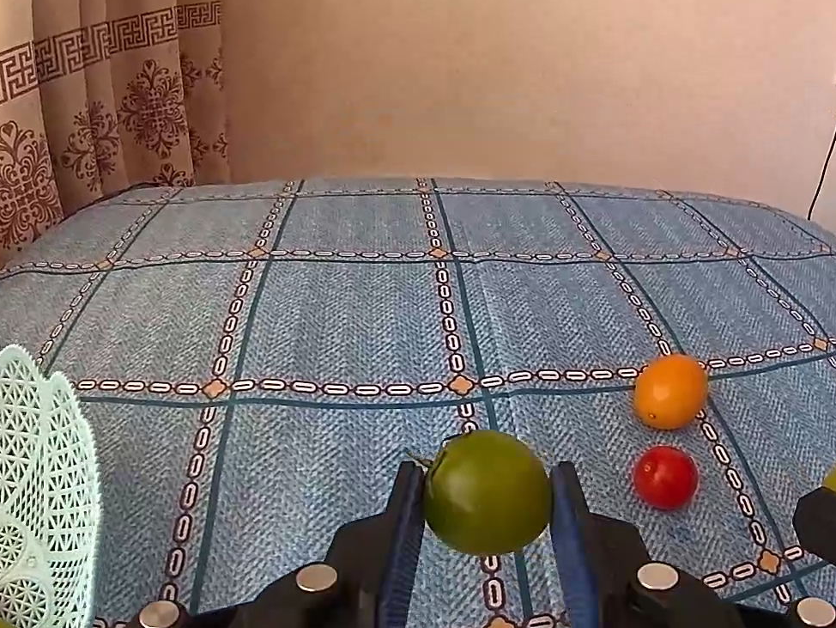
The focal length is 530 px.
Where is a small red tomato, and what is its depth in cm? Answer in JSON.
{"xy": [664, 478], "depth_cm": 21.0}
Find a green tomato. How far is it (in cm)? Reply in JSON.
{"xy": [486, 491], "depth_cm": 11.0}
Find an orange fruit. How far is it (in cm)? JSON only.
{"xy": [669, 392], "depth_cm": 24.4}
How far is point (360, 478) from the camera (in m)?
0.217
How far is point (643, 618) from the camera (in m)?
0.072
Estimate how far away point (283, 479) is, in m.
0.208
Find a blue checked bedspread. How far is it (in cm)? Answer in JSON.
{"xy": [335, 317], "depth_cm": 29.4}
